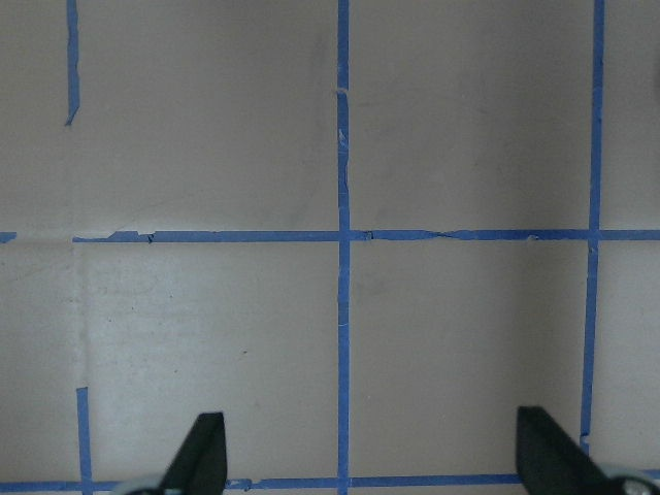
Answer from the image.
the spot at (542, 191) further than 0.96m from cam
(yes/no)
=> no
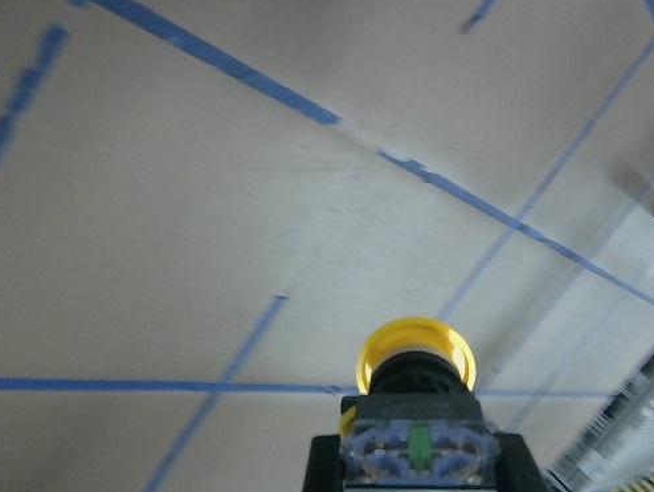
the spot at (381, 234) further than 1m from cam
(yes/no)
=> no
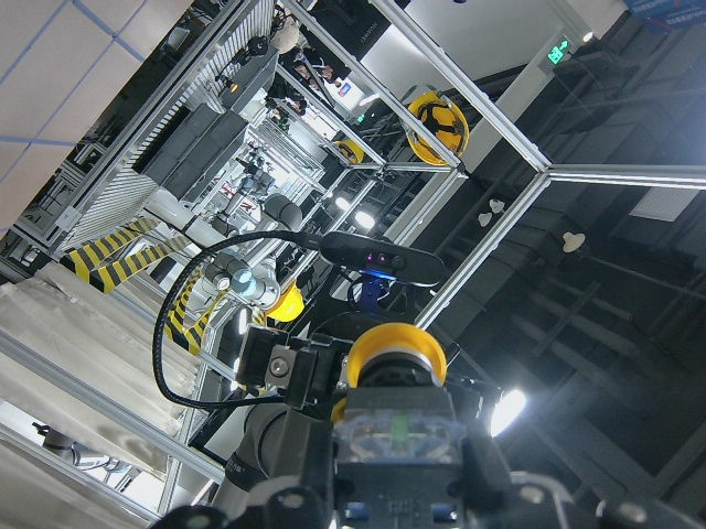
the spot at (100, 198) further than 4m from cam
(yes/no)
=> no
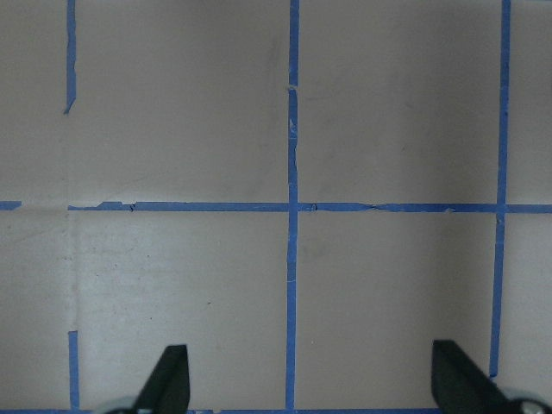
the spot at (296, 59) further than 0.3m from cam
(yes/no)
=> yes
